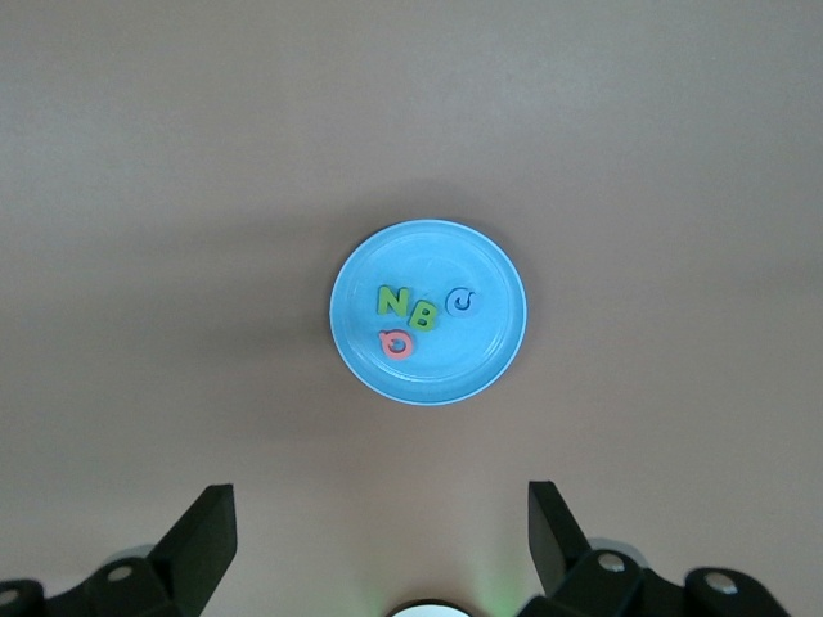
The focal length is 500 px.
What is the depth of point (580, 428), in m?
0.567
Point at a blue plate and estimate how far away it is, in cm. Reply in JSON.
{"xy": [427, 311], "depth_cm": 52.1}
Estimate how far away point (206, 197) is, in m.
0.493
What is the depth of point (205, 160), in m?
0.482
